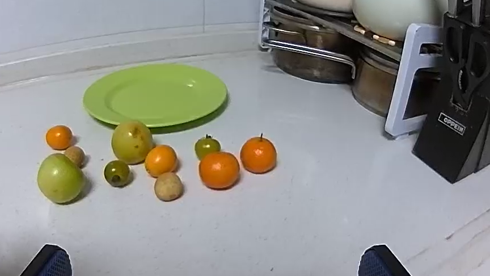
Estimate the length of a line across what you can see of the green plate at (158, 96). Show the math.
Actual size ≈ 21.8 cm
Edges: (83, 102), (226, 90)
Apparent size = √((226 − 83)² + (102 − 90)²) = 144 px
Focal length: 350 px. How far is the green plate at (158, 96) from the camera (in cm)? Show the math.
Distance = focal length × actual size ÷ apparent size = 350 × 21.8 ÷ 144 = 53.0 cm
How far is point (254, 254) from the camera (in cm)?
29.3
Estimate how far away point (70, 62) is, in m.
0.632
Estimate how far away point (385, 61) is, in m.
0.475
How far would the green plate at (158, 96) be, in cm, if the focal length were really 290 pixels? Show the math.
Distance = focal length × actual size ÷ apparent size = 290 × 21.8 ÷ 144 = 43.9 cm
